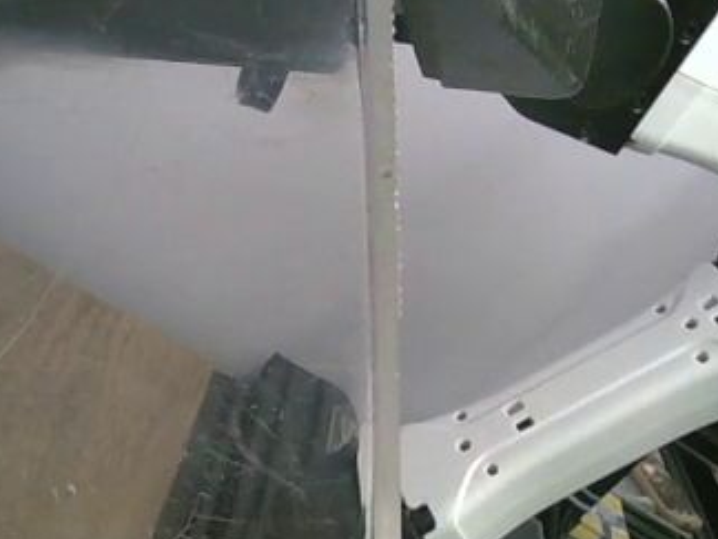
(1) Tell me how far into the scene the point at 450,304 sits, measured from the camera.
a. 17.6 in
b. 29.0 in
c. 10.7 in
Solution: b
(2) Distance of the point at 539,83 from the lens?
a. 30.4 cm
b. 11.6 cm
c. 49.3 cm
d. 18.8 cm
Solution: b
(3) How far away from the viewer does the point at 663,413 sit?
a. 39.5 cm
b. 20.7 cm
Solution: a
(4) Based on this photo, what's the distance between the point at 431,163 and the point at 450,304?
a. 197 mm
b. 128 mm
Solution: b
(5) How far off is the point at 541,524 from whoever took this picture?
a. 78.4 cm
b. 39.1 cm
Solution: a
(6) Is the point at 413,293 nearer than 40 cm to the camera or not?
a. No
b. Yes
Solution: a
